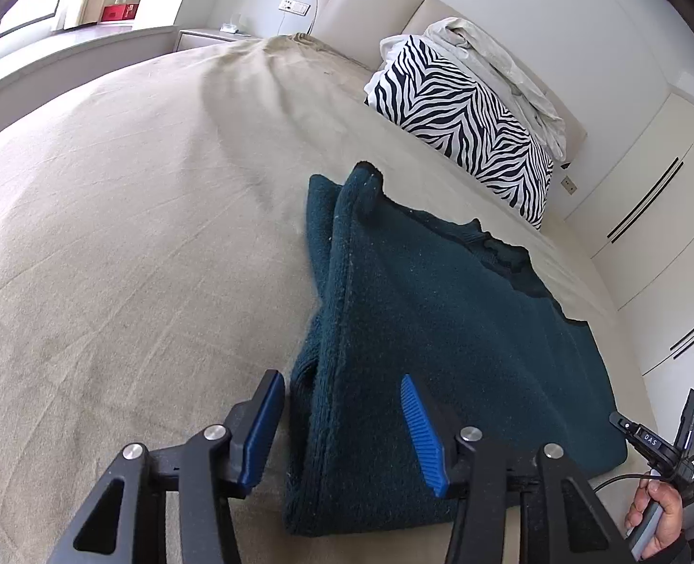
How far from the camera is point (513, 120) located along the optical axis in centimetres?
63.6

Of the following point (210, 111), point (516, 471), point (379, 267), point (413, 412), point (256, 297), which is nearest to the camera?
point (516, 471)

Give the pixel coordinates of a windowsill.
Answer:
[101,31]

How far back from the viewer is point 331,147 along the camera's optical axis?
0.319 meters

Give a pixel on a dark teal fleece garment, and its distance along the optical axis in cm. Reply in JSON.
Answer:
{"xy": [446, 332], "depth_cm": 17.5}

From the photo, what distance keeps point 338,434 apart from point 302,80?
0.605 metres

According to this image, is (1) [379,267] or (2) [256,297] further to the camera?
(1) [379,267]

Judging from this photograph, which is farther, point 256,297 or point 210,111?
point 210,111

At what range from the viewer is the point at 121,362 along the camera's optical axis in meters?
0.090

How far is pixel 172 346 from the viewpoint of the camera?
108 mm

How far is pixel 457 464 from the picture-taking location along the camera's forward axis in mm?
64

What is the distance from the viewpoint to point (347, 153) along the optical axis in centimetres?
32.9

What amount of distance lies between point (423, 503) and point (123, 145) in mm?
301

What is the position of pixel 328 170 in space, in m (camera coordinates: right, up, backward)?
(-0.018, 0.111, -0.277)

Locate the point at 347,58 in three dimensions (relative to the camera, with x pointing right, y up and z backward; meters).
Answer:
(0.008, 1.212, -1.247)

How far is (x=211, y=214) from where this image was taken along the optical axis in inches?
6.43

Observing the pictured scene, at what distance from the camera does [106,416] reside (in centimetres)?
7.4

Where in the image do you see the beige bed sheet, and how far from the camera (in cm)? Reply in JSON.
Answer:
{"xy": [116, 255], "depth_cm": 11.4}

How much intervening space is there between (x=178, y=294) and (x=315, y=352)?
72 millimetres

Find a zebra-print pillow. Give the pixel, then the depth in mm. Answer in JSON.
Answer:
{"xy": [461, 117], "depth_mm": 600}

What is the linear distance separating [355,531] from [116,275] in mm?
160
